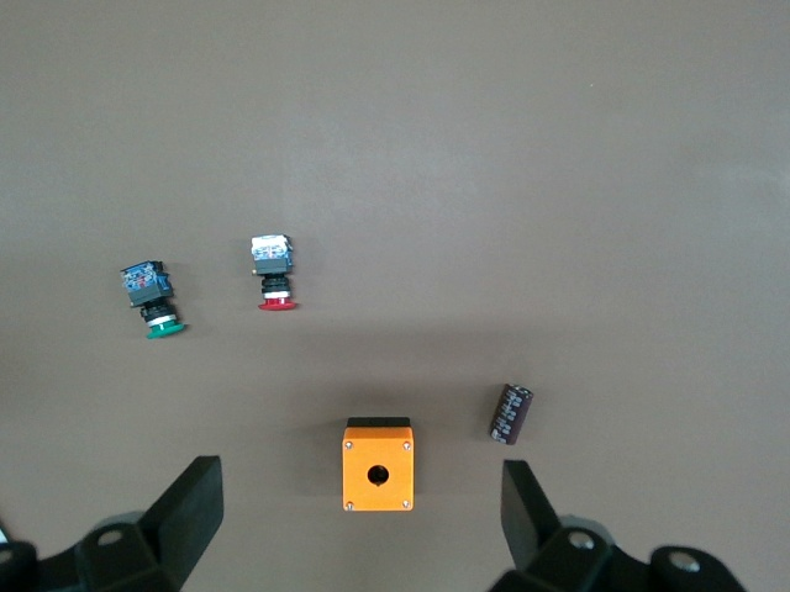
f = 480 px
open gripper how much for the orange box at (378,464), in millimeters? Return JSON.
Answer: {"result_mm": 73}
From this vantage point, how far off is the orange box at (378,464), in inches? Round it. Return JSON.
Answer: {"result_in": 19}
